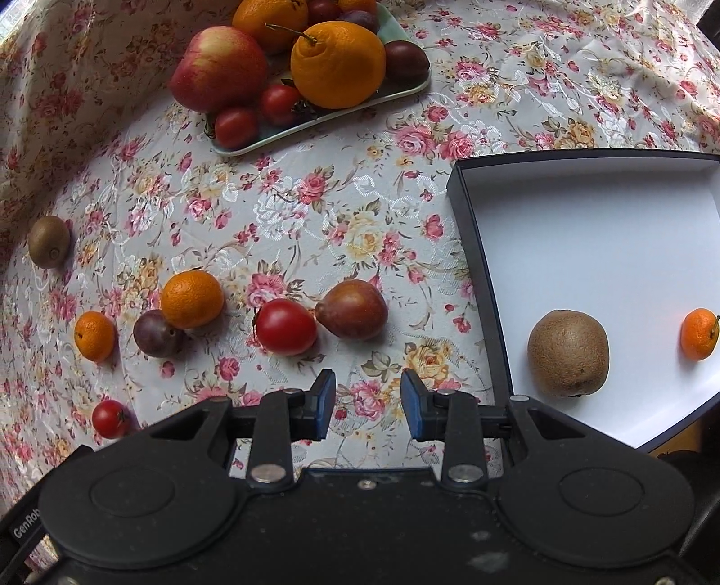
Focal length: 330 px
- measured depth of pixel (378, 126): 22.5 cm
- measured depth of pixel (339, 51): 16.7 cm
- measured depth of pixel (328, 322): 18.5 cm
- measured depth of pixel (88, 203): 23.5 cm
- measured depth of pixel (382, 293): 21.0 cm
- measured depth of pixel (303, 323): 18.9 cm
